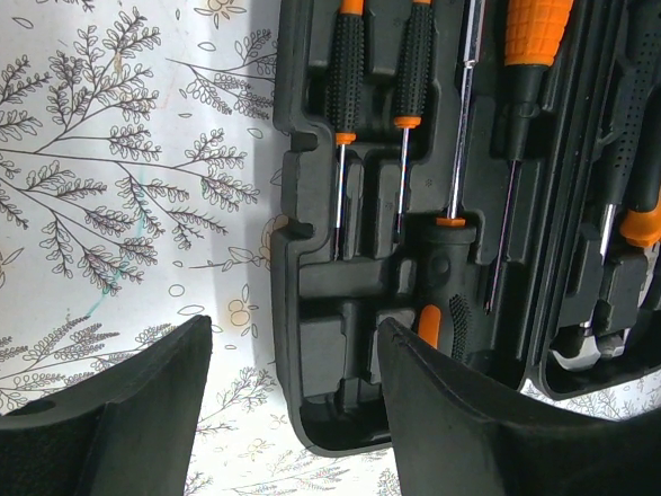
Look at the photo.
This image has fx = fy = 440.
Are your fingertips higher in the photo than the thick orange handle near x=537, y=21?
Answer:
no
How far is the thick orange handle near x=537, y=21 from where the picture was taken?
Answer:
18.5 cm
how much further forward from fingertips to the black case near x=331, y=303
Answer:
3.5 cm
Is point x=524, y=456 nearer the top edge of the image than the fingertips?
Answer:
no
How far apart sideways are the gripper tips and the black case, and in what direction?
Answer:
right: 1.7 cm
